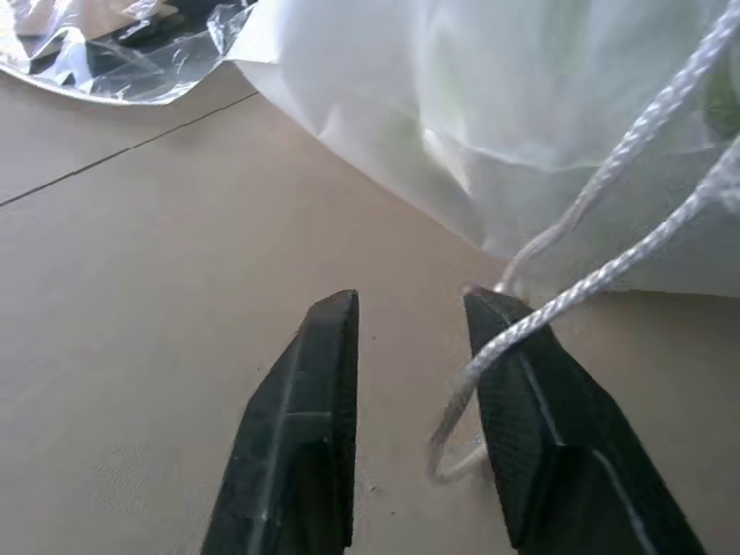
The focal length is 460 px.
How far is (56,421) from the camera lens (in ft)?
0.441

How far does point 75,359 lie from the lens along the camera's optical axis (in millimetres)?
147

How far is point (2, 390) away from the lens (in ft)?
0.455

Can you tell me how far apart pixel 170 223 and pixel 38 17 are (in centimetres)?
14.5

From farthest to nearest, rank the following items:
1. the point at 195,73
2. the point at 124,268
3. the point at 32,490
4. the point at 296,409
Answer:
the point at 195,73
the point at 124,268
the point at 32,490
the point at 296,409

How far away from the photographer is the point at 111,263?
0.561ft

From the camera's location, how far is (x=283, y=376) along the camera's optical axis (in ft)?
0.231

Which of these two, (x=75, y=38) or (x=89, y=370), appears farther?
(x=75, y=38)

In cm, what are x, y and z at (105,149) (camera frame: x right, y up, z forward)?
(-11.9, 5.8, 20.2)

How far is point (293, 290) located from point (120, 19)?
0.624 feet

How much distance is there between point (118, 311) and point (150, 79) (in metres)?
0.134

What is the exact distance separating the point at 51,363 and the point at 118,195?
76 millimetres

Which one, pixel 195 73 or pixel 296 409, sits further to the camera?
pixel 195 73

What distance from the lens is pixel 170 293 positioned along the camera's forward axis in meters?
0.167

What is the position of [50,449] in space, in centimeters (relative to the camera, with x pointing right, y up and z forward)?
(-9.3, -4.9, 13.0)

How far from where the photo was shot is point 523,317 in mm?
75

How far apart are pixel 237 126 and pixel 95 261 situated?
0.095 m

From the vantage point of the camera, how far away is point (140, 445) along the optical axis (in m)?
0.132

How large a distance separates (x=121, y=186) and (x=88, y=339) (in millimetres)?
72

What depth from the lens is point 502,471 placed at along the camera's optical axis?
7.4cm

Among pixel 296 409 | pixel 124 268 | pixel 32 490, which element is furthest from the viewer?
pixel 124 268

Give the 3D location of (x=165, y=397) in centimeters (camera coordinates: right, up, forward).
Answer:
(-6.5, -3.7, 14.2)

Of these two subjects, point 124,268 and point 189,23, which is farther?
point 189,23
